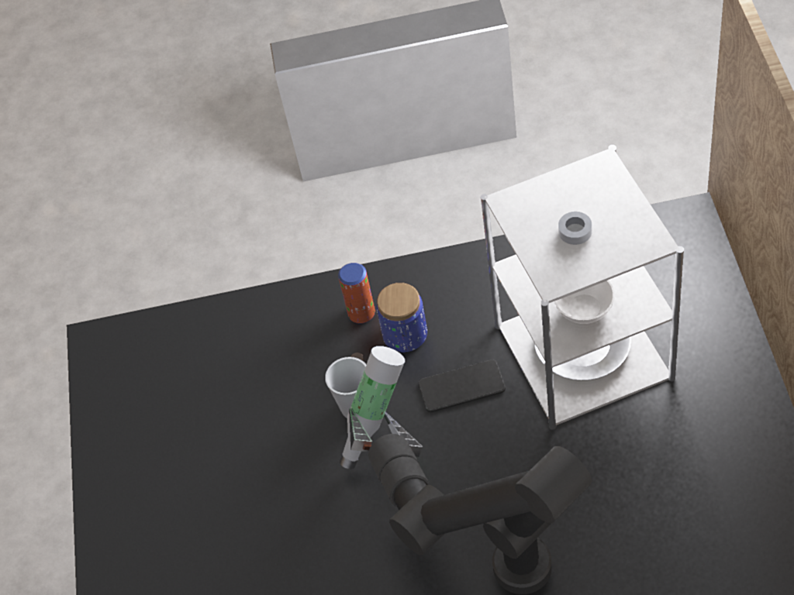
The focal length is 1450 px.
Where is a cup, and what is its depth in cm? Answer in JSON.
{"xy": [345, 381], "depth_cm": 268.5}
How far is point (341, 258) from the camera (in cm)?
402.1
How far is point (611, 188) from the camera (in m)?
2.439
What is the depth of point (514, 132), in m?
4.177
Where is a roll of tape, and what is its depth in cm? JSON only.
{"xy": [574, 235], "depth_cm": 236.6}
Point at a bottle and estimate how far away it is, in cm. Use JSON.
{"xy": [373, 396], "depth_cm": 251.2}
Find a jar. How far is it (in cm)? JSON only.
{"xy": [402, 317], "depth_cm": 267.3}
